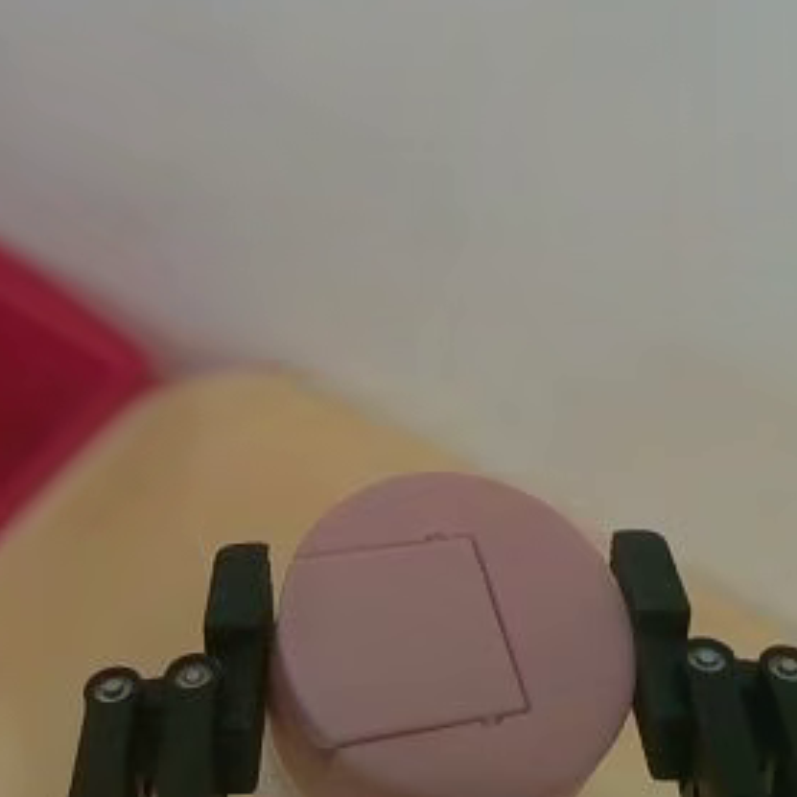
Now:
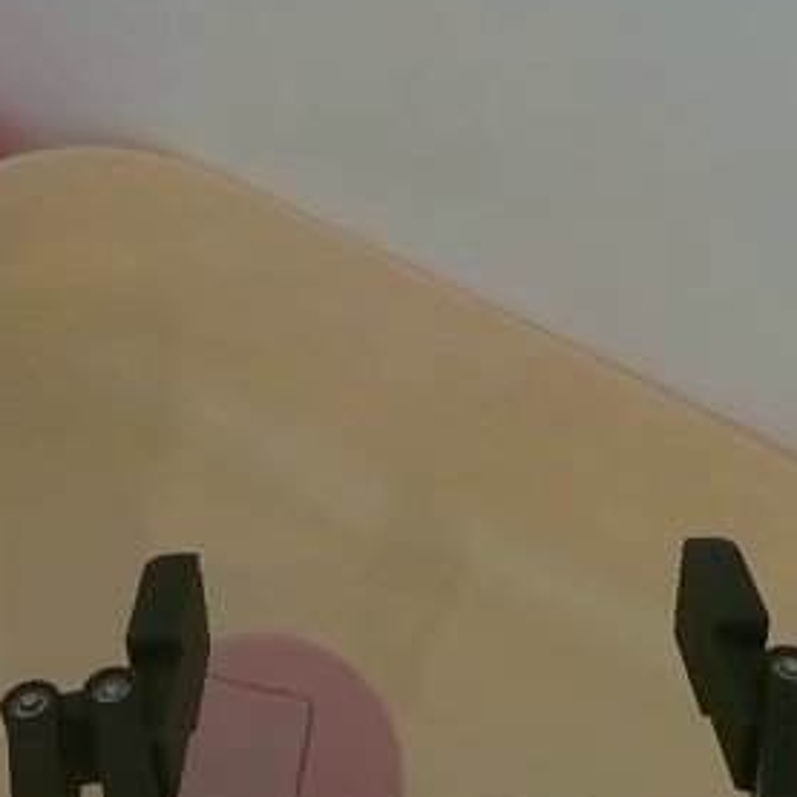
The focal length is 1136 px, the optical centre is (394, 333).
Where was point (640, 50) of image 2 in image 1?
[752, 328]
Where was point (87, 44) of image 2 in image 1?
[253, 286]
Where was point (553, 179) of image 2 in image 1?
[668, 427]
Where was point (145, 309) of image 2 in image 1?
[283, 516]
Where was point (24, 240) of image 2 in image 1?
[186, 455]
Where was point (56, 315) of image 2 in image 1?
[202, 518]
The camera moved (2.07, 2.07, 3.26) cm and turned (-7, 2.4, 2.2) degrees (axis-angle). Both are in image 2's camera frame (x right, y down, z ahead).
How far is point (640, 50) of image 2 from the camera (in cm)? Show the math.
Same point in image 1: (752, 328)
Lens distortion: small
With the camera's turn undone = (752, 328) rotated by (7, -2.4, -2.2) degrees = (700, 177)
Disparity in y = 177 - 50 = 127 px
Pixels from centre = 177 - 333 = -156 px
Depth = (focal length × move down - pixels from centre × move ahead) / disparity = (1136 × 2.07 - (-156) × 3.26) / 127 = (2351.52 - (-508.56)) / 127 = 2860.08 / 127 = 22.5 cm
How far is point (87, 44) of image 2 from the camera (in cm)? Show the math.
Same point in image 1: (253, 286)
Lens distortion: small
With the camera's turn undone = (253, 286) rotated by (7, -2.4, -2.2) degrees = (198, 151)
Disparity in x = 198 - 87 = 111 px
Pixels from centre = 198 - 394 = -196 px
Depth = (focal length × move right - pixels from centre × move ahead) / disparity = (1136 × 2.07 - (-196) × 3.26) / 111 = (2351.52 - (-638.96)) / 111 = 2990.48 / 111 = 26.9 cm
